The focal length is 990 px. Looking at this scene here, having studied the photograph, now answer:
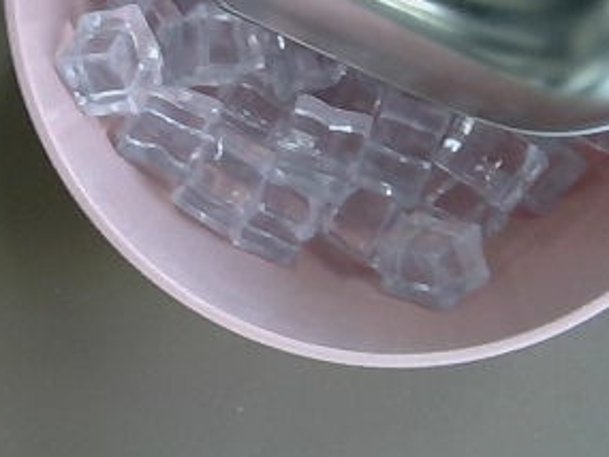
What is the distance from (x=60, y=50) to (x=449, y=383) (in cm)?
18.7

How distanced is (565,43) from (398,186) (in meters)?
0.076

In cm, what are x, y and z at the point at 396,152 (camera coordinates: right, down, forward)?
(2.8, -2.3, 30.5)

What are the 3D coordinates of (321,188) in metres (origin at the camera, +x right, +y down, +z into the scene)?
(0.005, -0.012, 0.307)

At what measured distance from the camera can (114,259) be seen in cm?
35.1

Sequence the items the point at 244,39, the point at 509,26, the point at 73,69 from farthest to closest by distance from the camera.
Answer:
the point at 244,39, the point at 73,69, the point at 509,26

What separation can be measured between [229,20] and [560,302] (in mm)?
124

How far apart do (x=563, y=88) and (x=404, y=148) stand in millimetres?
61

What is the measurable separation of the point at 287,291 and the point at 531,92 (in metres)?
0.091

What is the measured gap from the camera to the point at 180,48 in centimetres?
29.5

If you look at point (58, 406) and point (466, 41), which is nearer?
point (466, 41)

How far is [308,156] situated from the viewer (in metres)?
0.305

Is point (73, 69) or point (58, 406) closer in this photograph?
point (73, 69)

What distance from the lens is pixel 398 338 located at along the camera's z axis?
0.895 ft

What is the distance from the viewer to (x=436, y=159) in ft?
1.005

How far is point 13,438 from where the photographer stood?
349 millimetres

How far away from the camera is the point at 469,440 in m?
0.369

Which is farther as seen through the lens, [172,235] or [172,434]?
[172,434]

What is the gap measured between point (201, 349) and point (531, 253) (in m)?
0.122

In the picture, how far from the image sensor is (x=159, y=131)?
0.302m

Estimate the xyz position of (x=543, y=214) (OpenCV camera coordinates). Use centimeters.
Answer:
(7.3, -0.4, 31.2)

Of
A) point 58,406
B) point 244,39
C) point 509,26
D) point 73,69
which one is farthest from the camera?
point 58,406

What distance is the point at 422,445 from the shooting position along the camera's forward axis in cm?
36.7
